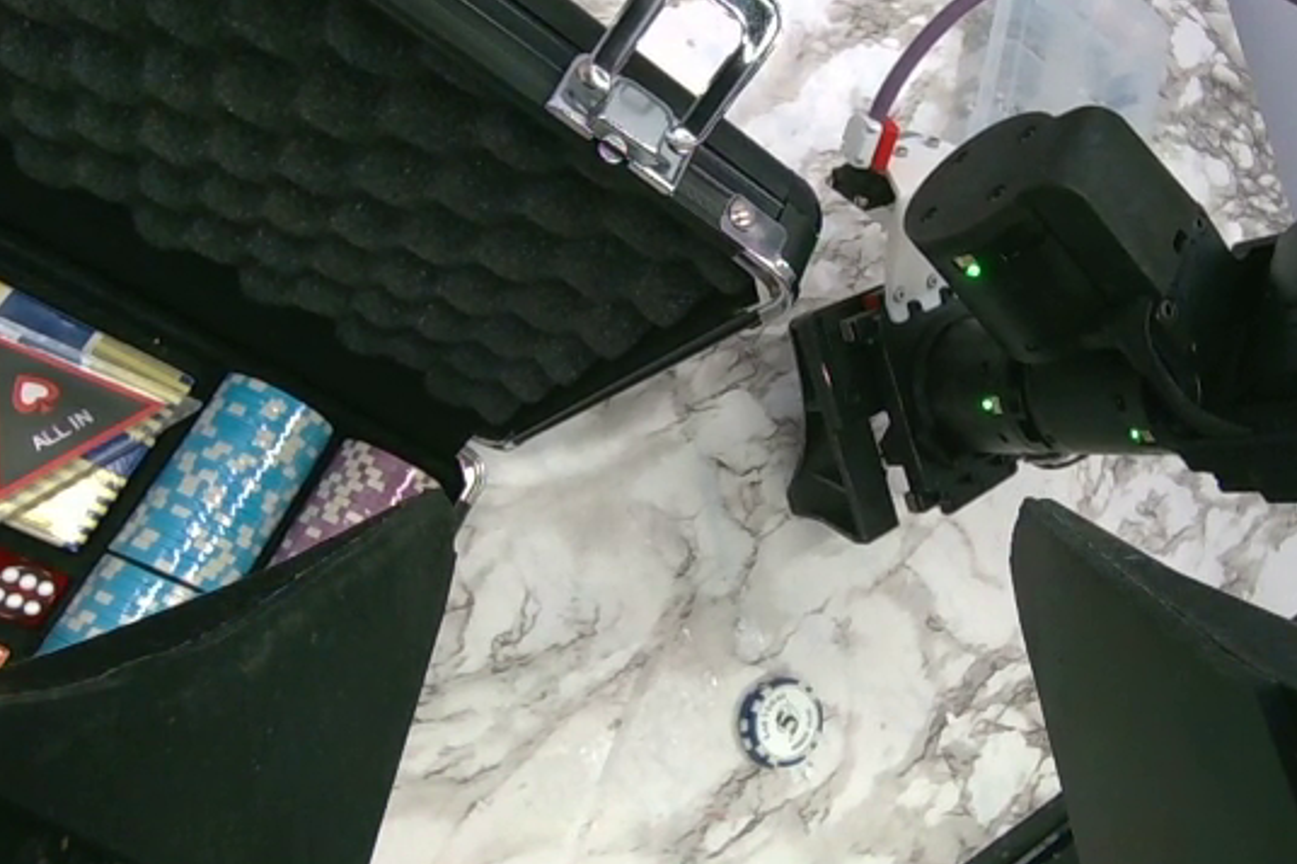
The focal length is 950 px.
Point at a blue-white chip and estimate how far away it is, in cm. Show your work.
Position in the image: (782, 712)
Opposite edges: (781, 678), (781, 765)
Span in the image = 765 - 678 = 87 px
Real span ≈ 4.0 cm
Distance = focal length · real span / span in the image = 950 · 4.0 / 87 = 43.7 cm
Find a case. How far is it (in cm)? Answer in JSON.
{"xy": [315, 148], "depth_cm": 23.5}
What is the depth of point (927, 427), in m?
0.390
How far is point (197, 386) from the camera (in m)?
0.321
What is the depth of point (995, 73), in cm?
56.0
